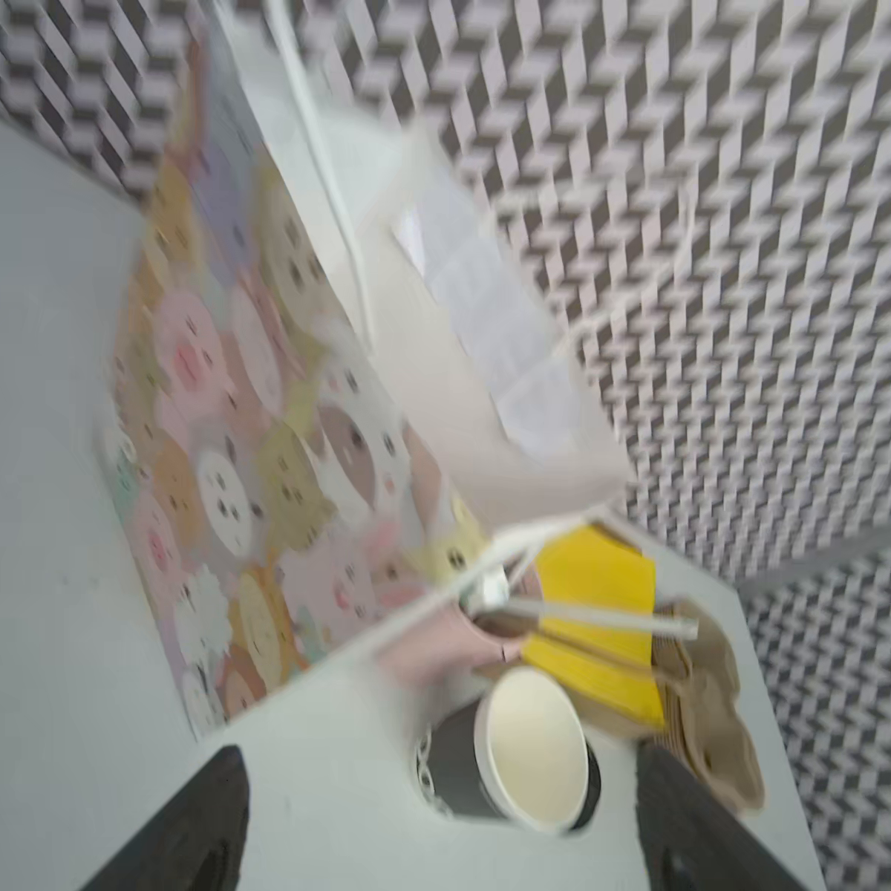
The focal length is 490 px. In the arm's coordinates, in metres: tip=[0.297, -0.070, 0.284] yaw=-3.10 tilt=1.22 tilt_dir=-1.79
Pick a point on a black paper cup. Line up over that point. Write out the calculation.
Black paper cup: at (504, 756)
Spot straight below the gripper: (135, 870)
Offset right in the picture: about 0.186 m
Offset up in the picture: about 0.057 m
Picture right, in the arm's axes = (cos(yaw), sin(yaw)) = (cos(-3.10), sin(-3.10)) = (-0.999, -0.042)
Picture up, in the arm's axes = (-sin(yaw), cos(yaw)) = (0.042, -0.999)
Move = offset right * picture right + offset up * picture up = 0.186 * (-0.999, -0.042) + 0.057 * (0.042, -0.999) = (-0.183, -0.065) m
Goal = tip + move = (0.297, -0.070) + (-0.183, -0.065) = (0.114, -0.135) m
Length of the move = sqrt((-0.183)^2 + (-0.065)^2) = 0.194 m
Already lined up (within 0.02 m)? 0.194 >= 0.02, so no
